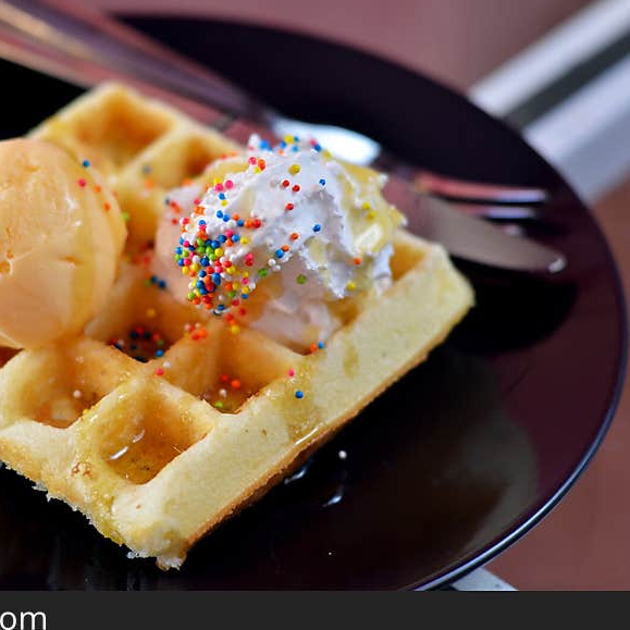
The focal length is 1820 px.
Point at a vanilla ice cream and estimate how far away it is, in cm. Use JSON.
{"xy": [279, 238], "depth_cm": 39.0}
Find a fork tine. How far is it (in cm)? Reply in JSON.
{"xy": [477, 190], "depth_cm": 46.6}
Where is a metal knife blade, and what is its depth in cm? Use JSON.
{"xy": [468, 233], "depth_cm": 45.2}
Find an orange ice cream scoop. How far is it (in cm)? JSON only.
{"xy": [21, 245], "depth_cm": 38.9}
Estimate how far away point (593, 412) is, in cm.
40.2
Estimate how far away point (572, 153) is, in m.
0.525
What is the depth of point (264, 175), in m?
0.395
